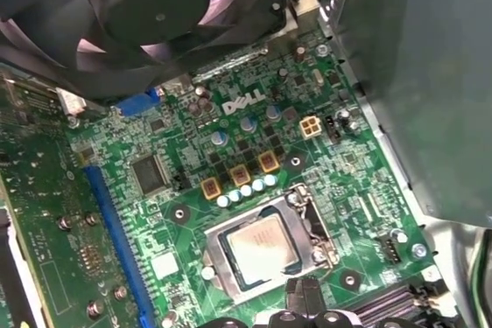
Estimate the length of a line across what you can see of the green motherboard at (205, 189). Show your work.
Physical span ≈ 18.3 cm
Endpoints: (17, 230), (380, 151)
Apparent span = √((380 - 17)² + (230 - 151)²) = 371 px
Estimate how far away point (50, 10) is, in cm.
10.7
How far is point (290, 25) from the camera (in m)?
0.188
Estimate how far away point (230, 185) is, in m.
0.207
